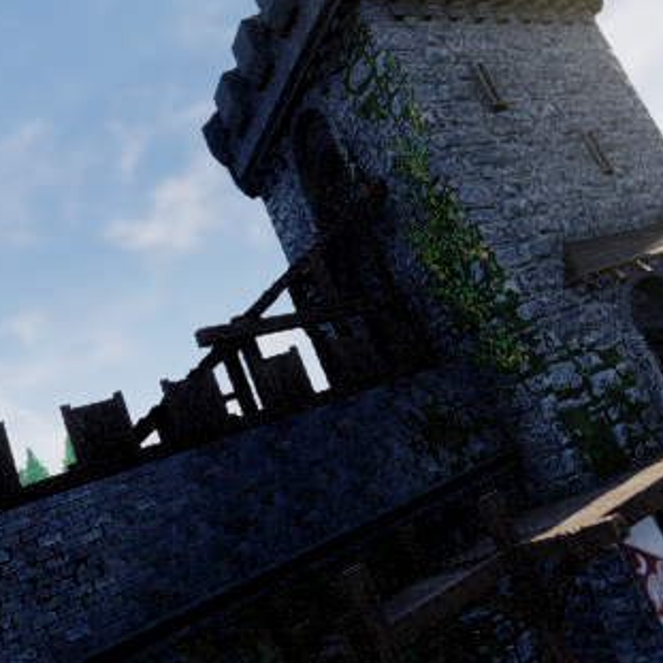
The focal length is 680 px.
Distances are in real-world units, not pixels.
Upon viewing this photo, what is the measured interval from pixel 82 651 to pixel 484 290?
1072 centimetres

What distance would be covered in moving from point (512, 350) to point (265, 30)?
43.8 feet

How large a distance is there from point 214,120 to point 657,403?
752 inches

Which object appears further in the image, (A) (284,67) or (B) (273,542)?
(A) (284,67)

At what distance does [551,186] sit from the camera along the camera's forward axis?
17898 millimetres

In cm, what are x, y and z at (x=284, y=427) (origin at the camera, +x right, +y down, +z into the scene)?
(-86, 189, 1441)

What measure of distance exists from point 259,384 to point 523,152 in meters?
9.46

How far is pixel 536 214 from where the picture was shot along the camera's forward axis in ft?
56.6

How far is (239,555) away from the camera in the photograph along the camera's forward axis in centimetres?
1305

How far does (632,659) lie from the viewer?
13.1 metres

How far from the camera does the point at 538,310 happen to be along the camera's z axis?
52.4ft

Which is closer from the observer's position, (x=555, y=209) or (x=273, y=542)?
(x=273, y=542)

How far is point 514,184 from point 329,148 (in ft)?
22.7

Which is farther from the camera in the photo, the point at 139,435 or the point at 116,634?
the point at 139,435

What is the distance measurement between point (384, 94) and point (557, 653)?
1367 centimetres

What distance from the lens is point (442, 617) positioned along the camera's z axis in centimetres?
1082

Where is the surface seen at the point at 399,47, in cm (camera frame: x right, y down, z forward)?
(188, -765, 1772)

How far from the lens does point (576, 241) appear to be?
1741cm

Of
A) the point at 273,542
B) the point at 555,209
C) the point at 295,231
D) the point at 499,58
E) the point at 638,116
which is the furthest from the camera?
the point at 295,231

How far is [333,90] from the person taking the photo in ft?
65.7

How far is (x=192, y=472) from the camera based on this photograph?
1329 centimetres

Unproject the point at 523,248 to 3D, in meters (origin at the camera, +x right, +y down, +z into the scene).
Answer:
(4.89, -2.15, 16.59)

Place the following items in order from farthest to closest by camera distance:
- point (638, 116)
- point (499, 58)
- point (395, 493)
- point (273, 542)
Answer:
point (638, 116) → point (499, 58) → point (395, 493) → point (273, 542)
